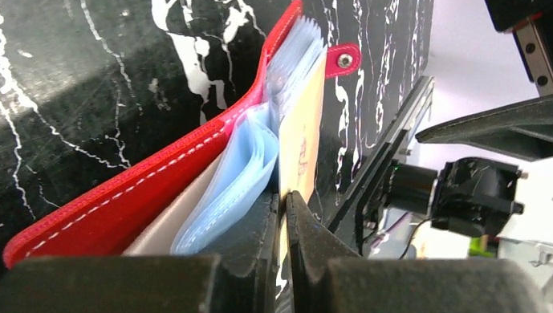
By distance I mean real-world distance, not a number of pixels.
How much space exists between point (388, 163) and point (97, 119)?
15.68 inches

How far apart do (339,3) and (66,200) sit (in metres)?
0.218

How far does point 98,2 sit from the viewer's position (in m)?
0.105

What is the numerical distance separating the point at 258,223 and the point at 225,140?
0.085ft

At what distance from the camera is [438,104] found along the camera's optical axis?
26.44 inches

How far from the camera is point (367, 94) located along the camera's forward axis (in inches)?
13.41

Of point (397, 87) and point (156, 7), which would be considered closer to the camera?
point (156, 7)

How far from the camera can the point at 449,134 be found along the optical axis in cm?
15.7

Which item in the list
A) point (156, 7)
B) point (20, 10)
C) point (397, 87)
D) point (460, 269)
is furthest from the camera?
point (397, 87)

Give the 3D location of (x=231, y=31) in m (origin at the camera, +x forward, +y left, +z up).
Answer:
(0.157, 0.020, 0.056)

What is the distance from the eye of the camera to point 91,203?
8.2 centimetres

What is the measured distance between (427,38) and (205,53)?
51.6 cm

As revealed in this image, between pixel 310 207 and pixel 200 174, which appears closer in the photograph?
pixel 200 174

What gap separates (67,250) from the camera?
3.17 inches

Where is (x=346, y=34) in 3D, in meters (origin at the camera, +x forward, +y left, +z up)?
(0.269, -0.055, 0.096)

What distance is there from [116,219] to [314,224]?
5.2 cm

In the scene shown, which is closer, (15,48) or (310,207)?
(15,48)

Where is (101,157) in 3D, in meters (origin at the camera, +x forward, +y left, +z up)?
(0.115, 0.057, 0.000)

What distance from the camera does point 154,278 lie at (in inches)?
1.29

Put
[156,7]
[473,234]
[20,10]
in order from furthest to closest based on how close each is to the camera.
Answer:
[473,234], [156,7], [20,10]

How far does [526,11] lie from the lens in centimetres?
18.4

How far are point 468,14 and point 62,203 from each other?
0.628 m

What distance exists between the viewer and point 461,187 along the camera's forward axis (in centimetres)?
39.4
